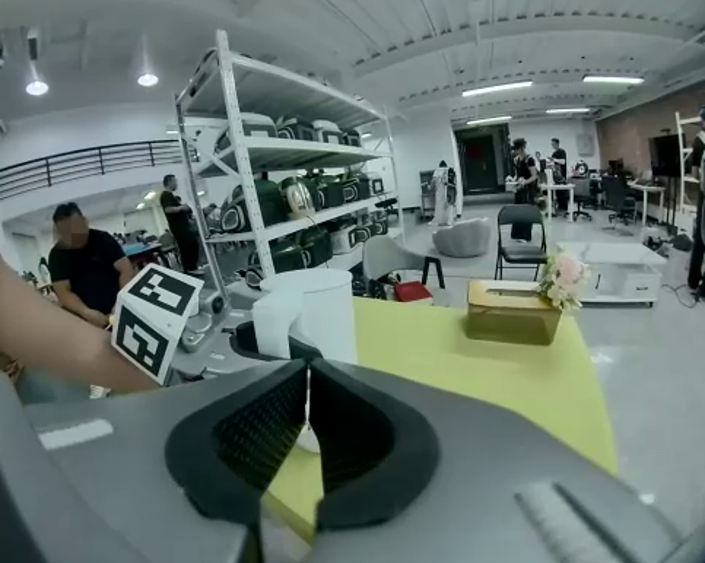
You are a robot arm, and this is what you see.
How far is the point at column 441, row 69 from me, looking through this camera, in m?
About 2.568 metres from the camera.
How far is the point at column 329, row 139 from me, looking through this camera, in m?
About 1.485 metres from the camera.
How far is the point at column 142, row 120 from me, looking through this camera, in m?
About 3.454 metres from the camera.
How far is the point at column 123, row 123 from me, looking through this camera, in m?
About 3.028 metres from the camera.
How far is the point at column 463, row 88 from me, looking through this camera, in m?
About 3.192 metres from the camera.
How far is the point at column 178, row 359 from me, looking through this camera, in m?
About 0.144 metres from the camera.
